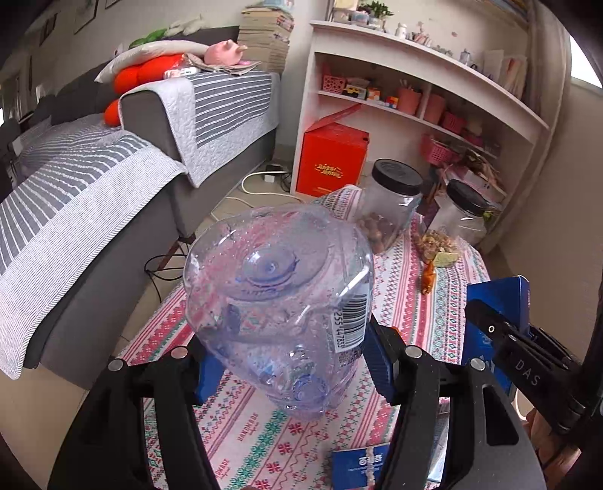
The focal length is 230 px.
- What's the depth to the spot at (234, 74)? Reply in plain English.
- Depth: 586 mm.
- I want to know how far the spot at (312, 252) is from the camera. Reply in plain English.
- The spot at (312, 252) sits about 82 mm away.
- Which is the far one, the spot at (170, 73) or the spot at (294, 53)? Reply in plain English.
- The spot at (294, 53) is further away.
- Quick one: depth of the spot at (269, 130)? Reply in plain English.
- It's about 1003 mm away.
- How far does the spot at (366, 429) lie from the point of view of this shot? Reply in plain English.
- Depth: 215 mm.
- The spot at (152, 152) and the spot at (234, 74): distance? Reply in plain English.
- Around 408 mm.
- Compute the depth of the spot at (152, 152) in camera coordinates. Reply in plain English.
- Looks like 427 mm.
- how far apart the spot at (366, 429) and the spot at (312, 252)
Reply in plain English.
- The distance is about 271 mm.
